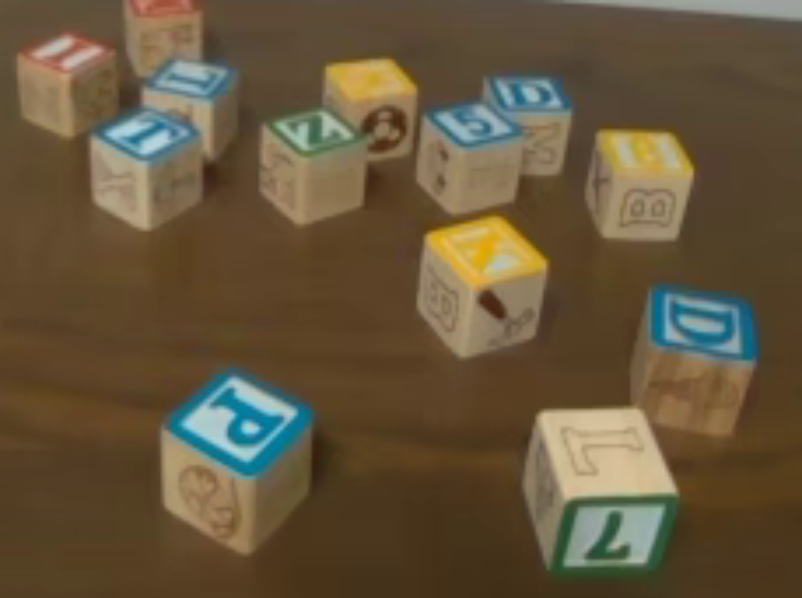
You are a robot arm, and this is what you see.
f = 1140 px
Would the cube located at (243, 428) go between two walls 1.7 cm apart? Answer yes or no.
No.
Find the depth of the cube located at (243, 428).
The cube located at (243, 428) sits about 29.3 cm away.
